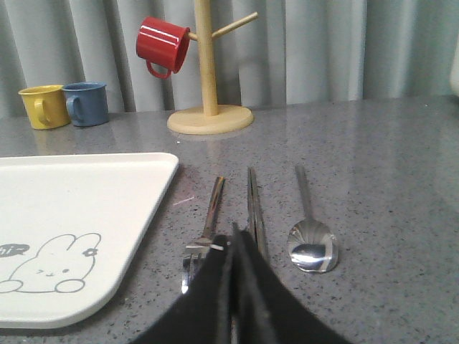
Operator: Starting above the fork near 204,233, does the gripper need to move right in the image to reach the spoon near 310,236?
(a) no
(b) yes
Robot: (b)
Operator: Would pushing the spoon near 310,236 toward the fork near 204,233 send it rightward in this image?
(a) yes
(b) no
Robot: (b)
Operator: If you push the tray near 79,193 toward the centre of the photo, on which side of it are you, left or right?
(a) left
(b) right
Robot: (a)
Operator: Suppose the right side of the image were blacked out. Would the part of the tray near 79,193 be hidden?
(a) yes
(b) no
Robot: (b)
